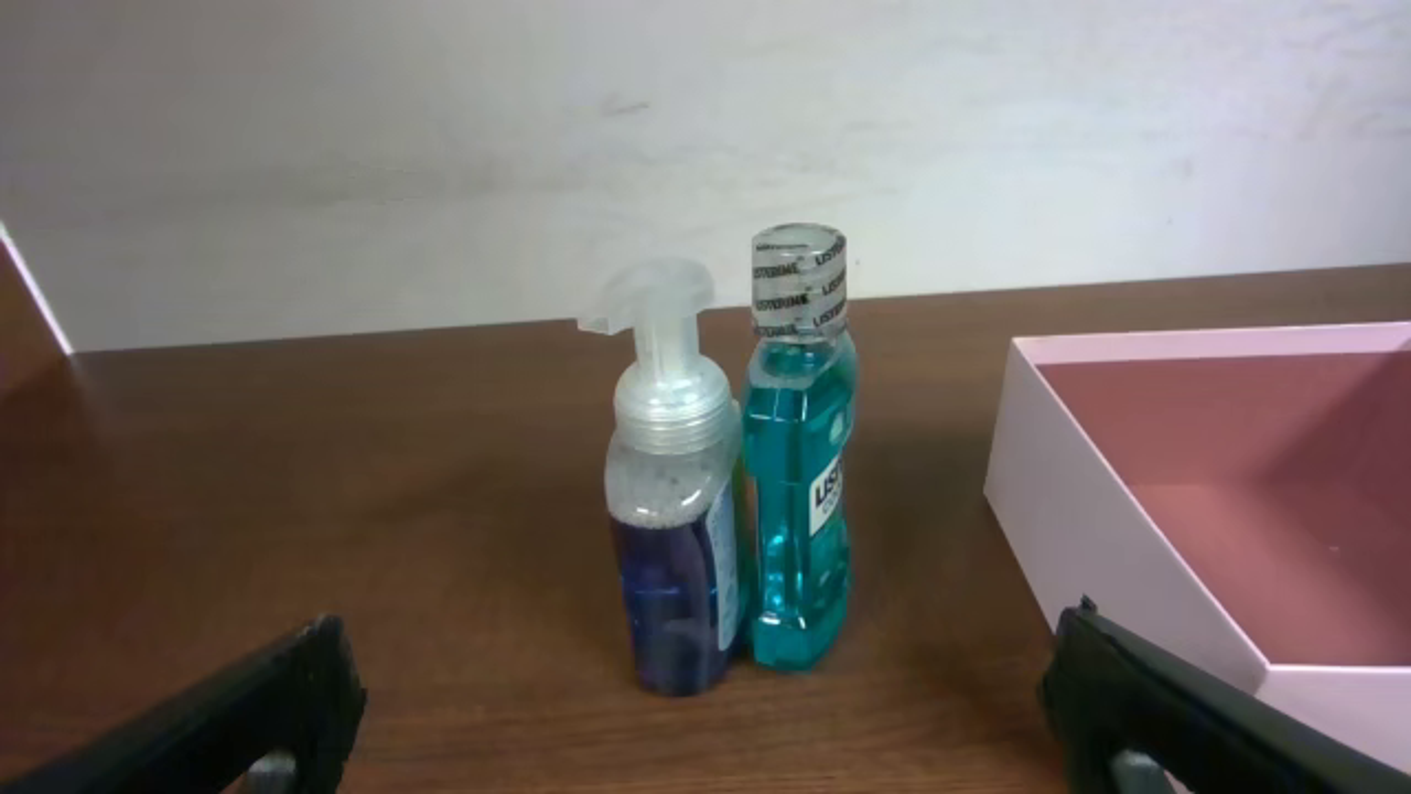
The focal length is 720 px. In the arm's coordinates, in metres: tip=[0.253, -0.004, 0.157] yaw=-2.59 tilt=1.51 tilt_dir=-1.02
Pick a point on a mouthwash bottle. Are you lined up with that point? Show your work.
Mouthwash bottle: pixel (801, 387)
Going straight down, the gripper lands: below the picture
Error right in the picture: about 0.030 m
Error up in the picture: about 0.147 m
Picture right, in the arm's axes = (cos(yaw), sin(yaw)) = (cos(-2.59), sin(-2.59)) = (-0.852, -0.524)
Picture up, in the arm's axes = (-sin(yaw), cos(yaw)) = (0.524, -0.852)
Move = error right * picture right + error up * picture up = 0.030 * (-0.852, -0.524) + 0.147 * (0.524, -0.852) = (0.051, -0.141) m
New position = tip + move = (0.253, -0.004) + (0.051, -0.141) = (0.304, -0.145) m
Length of the move = sqrt(0.051^2 + (-0.141)^2) = 0.150 m
Lined up (within 0.02 m)? 0.150 >= 0.02, so no
